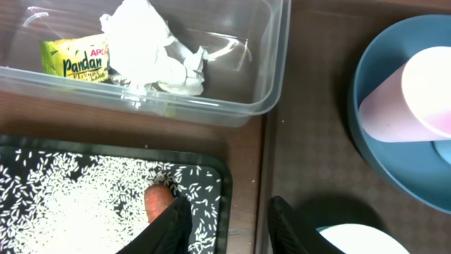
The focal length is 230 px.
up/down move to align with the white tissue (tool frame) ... up: 4 centimetres
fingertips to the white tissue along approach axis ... 14 centimetres
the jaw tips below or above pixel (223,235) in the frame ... above
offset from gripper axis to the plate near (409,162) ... right: 20 centimetres, down: 7 centimetres
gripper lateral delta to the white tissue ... left: 7 centimetres
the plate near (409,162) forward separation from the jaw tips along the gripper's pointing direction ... 14 centimetres
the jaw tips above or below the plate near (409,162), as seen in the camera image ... below
